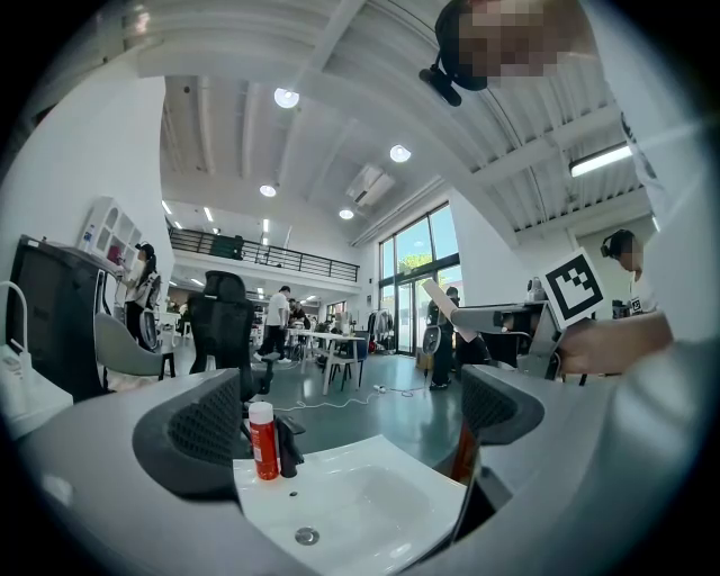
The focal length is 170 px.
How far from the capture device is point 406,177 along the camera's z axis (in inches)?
192.23

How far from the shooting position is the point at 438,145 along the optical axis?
1.208 metres

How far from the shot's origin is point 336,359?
2239mm

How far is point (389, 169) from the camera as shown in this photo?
468.4cm

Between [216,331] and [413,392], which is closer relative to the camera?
[216,331]

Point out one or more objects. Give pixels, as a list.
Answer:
- red bottle (262, 440)
- basin (370, 495)

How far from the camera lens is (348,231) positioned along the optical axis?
24.956 feet

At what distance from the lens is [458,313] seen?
8.96 inches

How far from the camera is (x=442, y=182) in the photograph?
13.558 ft

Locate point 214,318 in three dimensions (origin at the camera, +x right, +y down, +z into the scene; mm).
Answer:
(-865, 186, 815)

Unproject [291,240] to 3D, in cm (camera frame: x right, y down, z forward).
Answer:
(-273.7, -189.2, 637.2)

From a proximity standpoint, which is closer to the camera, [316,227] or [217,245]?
[217,245]

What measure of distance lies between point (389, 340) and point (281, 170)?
6.943 meters

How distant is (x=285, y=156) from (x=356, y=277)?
550.6cm

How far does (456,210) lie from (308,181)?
5.125 m

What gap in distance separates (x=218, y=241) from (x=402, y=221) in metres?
6.566

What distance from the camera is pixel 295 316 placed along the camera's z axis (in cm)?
498.4

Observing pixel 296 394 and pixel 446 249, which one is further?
pixel 446 249
